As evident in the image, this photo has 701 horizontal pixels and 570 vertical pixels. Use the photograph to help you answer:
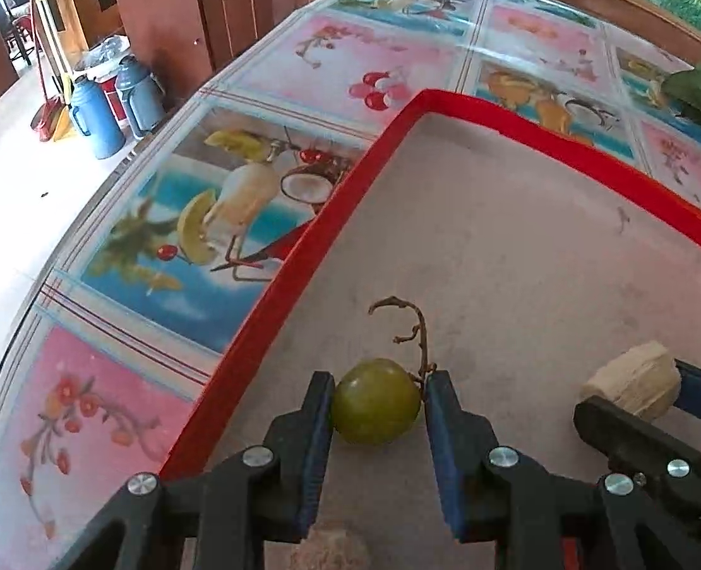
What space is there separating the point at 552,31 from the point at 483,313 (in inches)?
13.74

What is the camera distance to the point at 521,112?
0.721 ft

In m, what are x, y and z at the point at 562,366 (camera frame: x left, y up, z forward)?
(-0.082, -0.032, 0.133)

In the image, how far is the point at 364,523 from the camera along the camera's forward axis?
0.349 feet

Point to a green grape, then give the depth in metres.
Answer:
(376, 400), 0.104 metres

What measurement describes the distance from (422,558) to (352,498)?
0.03 meters

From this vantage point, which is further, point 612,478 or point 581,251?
point 581,251

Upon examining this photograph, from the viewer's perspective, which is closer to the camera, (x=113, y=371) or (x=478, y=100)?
(x=113, y=371)

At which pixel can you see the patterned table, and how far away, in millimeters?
(320,56), 237 millimeters

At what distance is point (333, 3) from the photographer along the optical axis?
0.29 m

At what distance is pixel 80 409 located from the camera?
4.71 inches

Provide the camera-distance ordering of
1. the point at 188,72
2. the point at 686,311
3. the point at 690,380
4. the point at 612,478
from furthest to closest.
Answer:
the point at 188,72
the point at 686,311
the point at 690,380
the point at 612,478

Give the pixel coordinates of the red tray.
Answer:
(509, 126)

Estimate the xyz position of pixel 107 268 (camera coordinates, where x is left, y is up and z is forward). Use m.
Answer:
(0.108, 0.007, 0.148)

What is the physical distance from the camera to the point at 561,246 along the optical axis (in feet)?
0.53

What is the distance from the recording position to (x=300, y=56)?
0.23 metres

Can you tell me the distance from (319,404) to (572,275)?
12.6 cm

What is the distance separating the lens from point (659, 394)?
101mm

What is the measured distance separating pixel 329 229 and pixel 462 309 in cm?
5.9

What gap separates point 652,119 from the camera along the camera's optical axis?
0.780 feet
